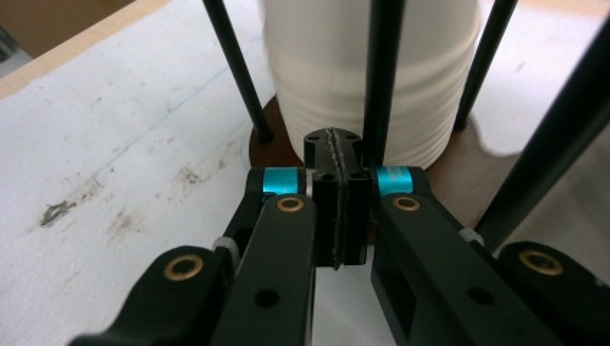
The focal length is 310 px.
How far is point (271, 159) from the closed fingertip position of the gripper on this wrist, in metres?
0.056

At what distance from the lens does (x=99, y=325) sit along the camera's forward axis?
12.5cm

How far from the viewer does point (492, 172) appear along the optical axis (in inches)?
5.58

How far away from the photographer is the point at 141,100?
208 mm

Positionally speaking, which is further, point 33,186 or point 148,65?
point 148,65

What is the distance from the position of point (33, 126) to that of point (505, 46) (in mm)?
309

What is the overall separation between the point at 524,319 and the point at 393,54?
0.175 feet

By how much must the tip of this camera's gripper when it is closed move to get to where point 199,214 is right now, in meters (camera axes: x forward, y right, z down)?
(0.037, -0.059, 0.013)

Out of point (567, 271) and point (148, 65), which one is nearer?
point (567, 271)

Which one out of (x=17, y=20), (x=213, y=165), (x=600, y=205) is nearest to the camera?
(x=600, y=205)

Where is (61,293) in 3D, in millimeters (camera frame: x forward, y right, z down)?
(135, -106, 53)

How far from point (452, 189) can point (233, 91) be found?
0.140 m

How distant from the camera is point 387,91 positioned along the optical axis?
75 mm

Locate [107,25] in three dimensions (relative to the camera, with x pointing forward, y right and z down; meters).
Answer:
(0.289, -0.184, -0.137)

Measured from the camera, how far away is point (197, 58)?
22.9 centimetres

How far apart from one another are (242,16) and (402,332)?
0.258 metres

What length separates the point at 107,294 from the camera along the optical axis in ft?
0.433

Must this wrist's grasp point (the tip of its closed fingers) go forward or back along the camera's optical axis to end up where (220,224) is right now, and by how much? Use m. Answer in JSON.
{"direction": "forward", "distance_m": 0.032}

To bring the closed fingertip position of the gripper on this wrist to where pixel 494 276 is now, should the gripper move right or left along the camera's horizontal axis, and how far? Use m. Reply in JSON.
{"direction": "right", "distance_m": 0.024}

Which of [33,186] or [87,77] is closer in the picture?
[33,186]

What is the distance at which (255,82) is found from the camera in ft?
0.666

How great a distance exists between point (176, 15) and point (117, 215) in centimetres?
20.1

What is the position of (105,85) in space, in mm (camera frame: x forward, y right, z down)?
(225, -144, -63)

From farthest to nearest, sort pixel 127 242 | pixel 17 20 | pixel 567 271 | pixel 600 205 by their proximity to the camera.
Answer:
pixel 17 20 → pixel 127 242 → pixel 600 205 → pixel 567 271

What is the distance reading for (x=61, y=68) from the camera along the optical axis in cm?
24.9

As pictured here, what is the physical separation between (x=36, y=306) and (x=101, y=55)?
0.199 metres

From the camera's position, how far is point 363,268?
123mm
